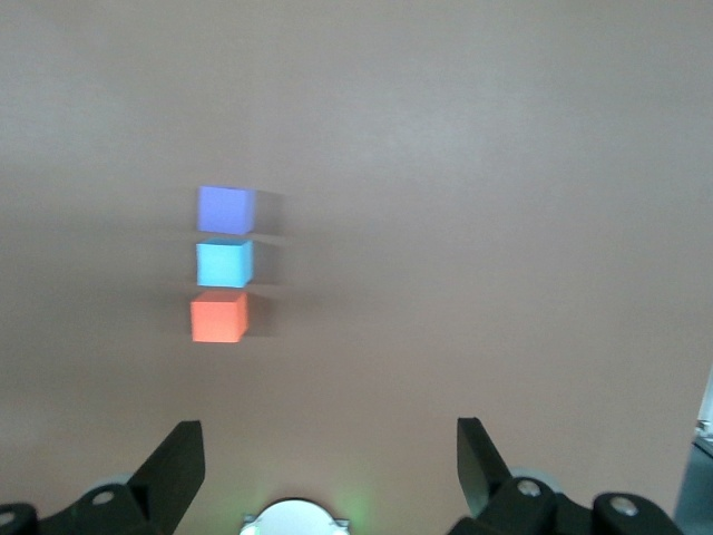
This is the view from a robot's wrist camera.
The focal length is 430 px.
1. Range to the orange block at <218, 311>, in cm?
60.5
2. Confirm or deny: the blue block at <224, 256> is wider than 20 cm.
no
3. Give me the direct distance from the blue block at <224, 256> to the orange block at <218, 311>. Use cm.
8.1
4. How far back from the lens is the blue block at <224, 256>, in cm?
58.1
